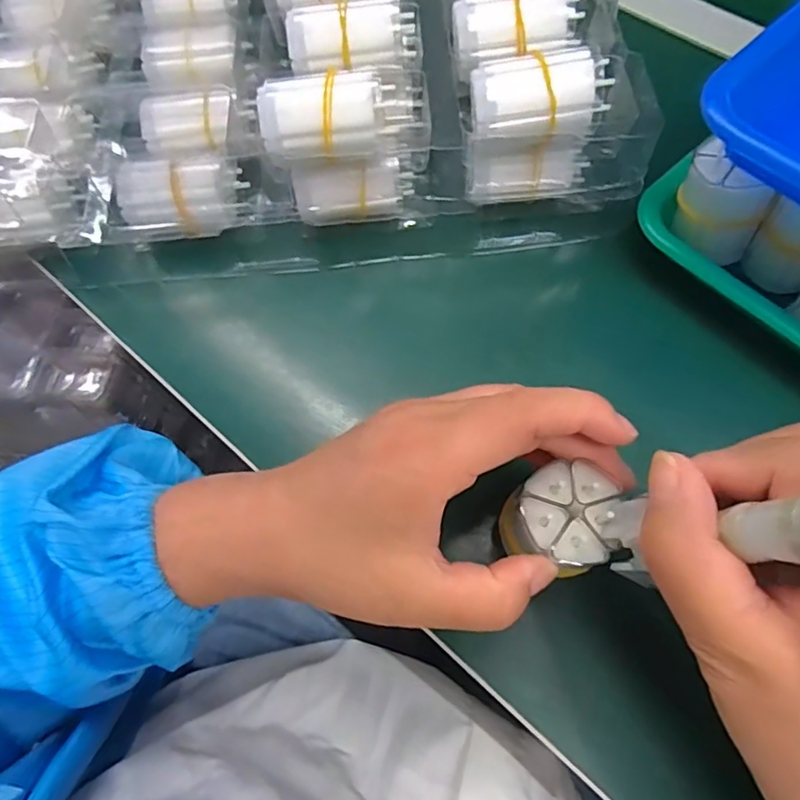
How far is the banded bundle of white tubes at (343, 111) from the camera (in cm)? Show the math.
Opposite edges: (258, 120), (430, 111)
True span: about 8.2 cm
Span in pixels = sqrt((430 - 258)^2 + (120 - 111)^2) = 172 px
Focal length: about 550 px
Depth = focal length * true span / span in pixels = 550 * 8.2 / 172 = 26.2 cm
